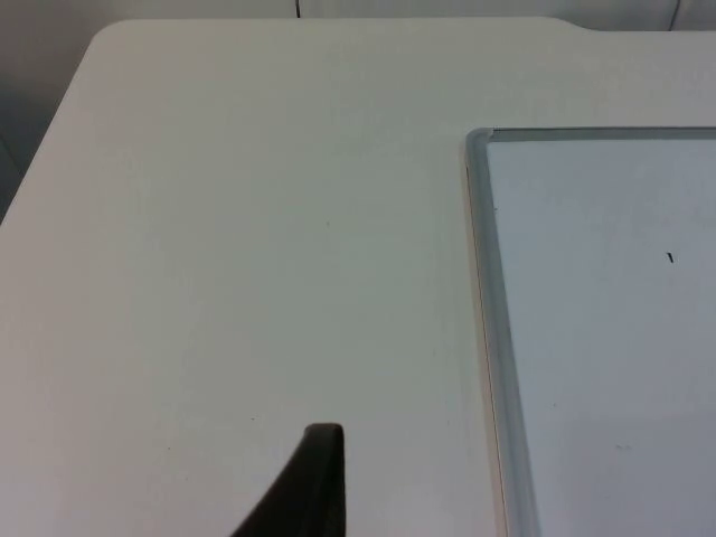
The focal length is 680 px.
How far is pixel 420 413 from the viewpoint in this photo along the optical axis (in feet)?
1.40

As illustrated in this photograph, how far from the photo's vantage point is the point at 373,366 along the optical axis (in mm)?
452

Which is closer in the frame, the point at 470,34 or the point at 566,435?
the point at 566,435

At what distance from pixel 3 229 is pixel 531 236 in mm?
407

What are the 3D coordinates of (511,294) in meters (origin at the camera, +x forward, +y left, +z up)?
(0.488, -0.106, -0.010)

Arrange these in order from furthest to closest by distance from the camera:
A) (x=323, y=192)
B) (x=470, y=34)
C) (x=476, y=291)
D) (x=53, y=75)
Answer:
(x=53, y=75) → (x=470, y=34) → (x=323, y=192) → (x=476, y=291)

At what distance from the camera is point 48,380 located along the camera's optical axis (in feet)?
1.47

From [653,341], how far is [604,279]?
0.193ft

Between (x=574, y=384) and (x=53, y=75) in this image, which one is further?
(x=53, y=75)

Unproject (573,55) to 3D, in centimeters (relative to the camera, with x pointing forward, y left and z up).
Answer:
(69.0, -21.0, 22.5)

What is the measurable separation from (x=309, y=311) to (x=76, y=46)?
484 mm

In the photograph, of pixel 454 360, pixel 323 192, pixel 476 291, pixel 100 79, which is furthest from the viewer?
pixel 100 79

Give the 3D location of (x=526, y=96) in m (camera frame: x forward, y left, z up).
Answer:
(0.646, -0.153, 0.172)

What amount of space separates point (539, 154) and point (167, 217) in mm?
314

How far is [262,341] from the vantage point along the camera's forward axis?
1.527 ft

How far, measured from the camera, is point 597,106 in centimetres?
63.3

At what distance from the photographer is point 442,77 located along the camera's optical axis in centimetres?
66.9

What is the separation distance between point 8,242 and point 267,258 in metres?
0.20

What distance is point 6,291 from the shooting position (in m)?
0.50

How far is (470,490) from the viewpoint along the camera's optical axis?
39.5 centimetres

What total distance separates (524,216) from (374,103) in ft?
0.64

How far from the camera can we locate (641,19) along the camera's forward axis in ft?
2.46

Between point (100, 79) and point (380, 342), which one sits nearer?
point (380, 342)
